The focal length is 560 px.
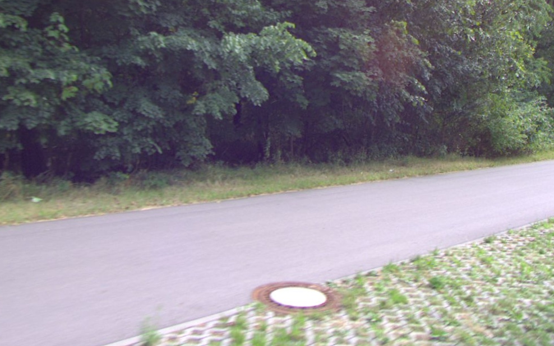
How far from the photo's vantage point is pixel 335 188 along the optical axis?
413 inches

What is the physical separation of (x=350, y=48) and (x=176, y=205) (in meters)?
6.15

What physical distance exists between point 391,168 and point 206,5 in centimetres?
580

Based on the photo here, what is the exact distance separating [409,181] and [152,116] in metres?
5.52

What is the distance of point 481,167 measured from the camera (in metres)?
15.1

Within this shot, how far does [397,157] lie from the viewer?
15.7m

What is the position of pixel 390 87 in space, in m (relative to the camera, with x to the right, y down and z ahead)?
(2.85, -2.09, 14.24)

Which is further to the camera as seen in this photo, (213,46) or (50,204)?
(213,46)

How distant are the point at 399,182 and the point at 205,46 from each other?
15.8ft

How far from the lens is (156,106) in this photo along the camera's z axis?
32.8 ft

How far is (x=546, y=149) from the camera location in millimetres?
20928

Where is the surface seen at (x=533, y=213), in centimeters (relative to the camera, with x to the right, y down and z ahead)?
(386, 56, 883)

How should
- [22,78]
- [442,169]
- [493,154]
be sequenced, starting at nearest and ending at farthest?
[22,78] < [442,169] < [493,154]

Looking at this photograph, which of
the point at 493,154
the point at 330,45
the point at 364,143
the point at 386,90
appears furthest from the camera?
the point at 493,154

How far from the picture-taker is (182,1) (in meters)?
12.3

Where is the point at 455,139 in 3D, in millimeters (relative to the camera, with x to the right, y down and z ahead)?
(5561, -1047, 17954)

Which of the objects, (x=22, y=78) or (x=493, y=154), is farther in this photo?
(x=493, y=154)

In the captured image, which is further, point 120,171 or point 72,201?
point 120,171

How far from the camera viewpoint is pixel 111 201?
27.4 feet

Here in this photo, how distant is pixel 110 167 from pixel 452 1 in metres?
8.97

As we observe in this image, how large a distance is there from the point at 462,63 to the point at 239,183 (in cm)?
813

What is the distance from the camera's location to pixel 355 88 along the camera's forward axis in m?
12.9

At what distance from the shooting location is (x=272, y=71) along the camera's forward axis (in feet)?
38.7
